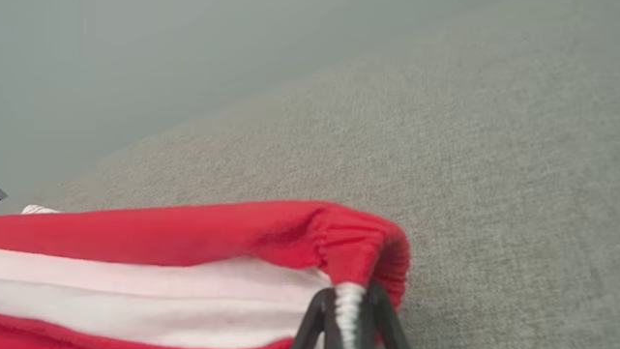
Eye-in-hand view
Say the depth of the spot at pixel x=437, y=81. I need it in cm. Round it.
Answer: 23
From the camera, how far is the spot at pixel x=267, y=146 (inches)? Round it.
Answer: 10
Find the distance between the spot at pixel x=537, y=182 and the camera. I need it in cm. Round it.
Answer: 14
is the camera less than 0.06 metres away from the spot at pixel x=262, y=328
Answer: nope
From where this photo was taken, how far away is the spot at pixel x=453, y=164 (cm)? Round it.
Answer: 17
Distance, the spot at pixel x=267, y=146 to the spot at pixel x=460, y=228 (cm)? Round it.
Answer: 13
